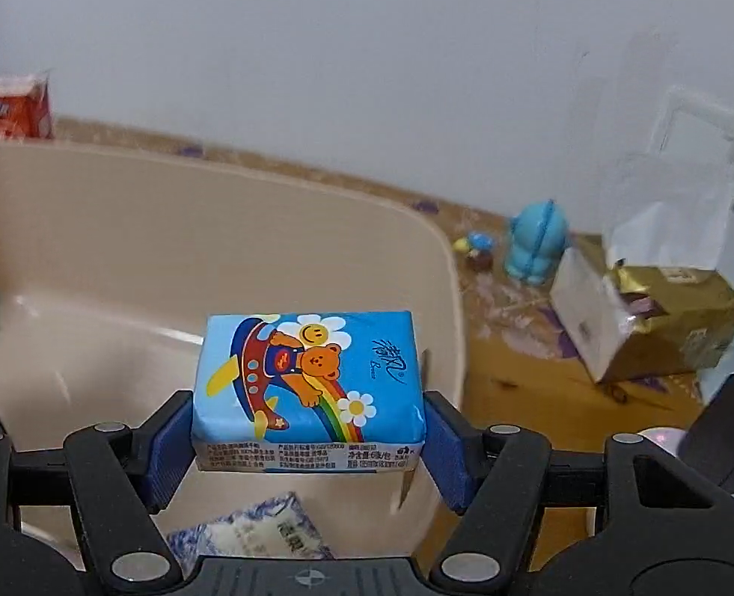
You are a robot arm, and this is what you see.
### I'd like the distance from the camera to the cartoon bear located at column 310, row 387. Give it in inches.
5.0 in from the camera.

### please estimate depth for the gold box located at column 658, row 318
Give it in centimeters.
Maybe 33.8 cm.

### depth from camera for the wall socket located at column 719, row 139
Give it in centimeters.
Maybe 43.6 cm.

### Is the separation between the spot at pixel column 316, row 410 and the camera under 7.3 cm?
no

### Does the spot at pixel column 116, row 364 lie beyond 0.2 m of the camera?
yes

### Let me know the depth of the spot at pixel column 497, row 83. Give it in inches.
It's roughly 18.4 in from the lens.

